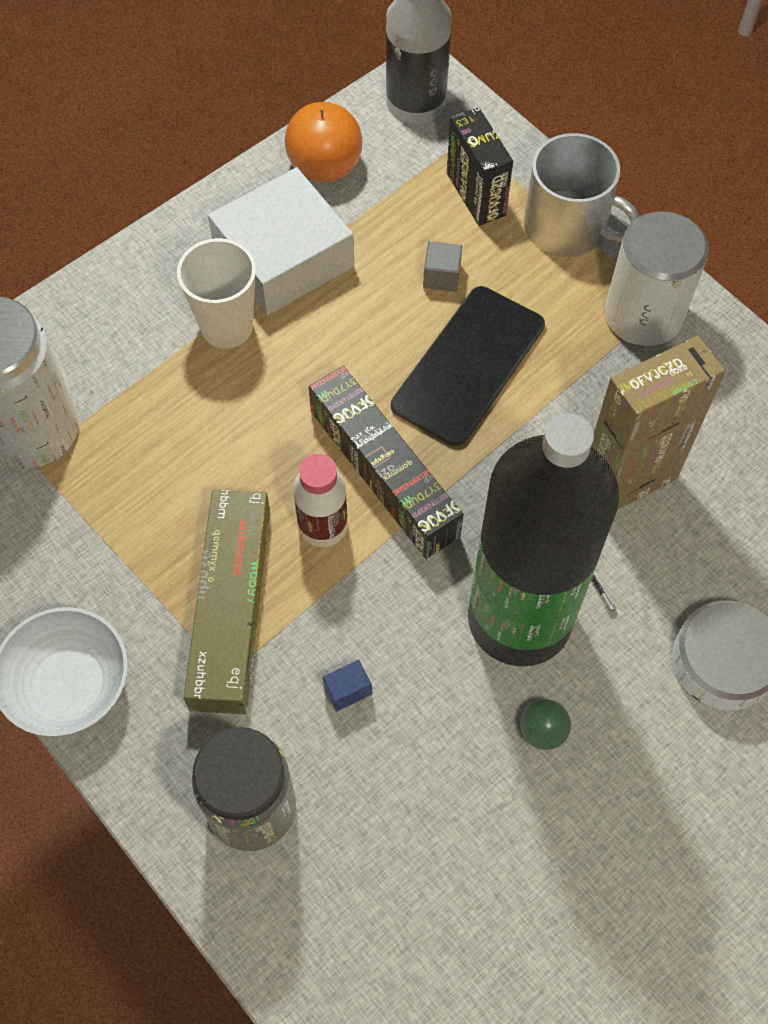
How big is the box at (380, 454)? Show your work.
Actual size: about 18.3 cm
Edges: (321, 378), (449, 543)
Size in the image = sqrt((449 - 321)^2 + (543 - 378)^2) = 209 px
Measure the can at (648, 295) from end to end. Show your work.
Actual size: about 12.4 cm
Edges: (633, 343), (676, 213)
Size in the image = sqrt((676 - 633)^2 + (343 - 213)^2) = 137 px
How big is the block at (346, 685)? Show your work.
Actual size: about 3.4 cm
Edges: (328, 694), (367, 676)
Size in the image = sqrt((367 - 328)^2 + (694 - 676)^2) = 43 px
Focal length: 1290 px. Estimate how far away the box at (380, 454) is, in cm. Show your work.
Distance from the camera = focal length * actual size / size in the image = 1290 * 18.3 / 209 = 113.0 cm
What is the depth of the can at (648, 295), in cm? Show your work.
Distance from the camera = focal length * actual size / size in the image = 1290 * 12.4 / 137 = 116.8 cm
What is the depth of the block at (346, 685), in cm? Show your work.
Distance from the camera = focal length * actual size / size in the image = 1290 * 3.4 / 43 = 102.0 cm
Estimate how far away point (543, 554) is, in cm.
86.3
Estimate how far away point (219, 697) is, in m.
1.015
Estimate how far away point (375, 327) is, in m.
1.209
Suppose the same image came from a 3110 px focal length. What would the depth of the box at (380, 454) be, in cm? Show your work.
Distance from the camera = focal length * actual size / size in the image = 3110 * 18.3 / 209 = 272.3 cm
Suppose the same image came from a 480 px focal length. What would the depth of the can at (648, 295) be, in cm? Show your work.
Distance from the camera = focal length * actual size / size in the image = 480 * 12.4 / 137 = 43.4 cm
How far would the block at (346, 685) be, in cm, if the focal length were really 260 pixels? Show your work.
Distance from the camera = focal length * actual size / size in the image = 260 * 3.4 / 43 = 20.6 cm
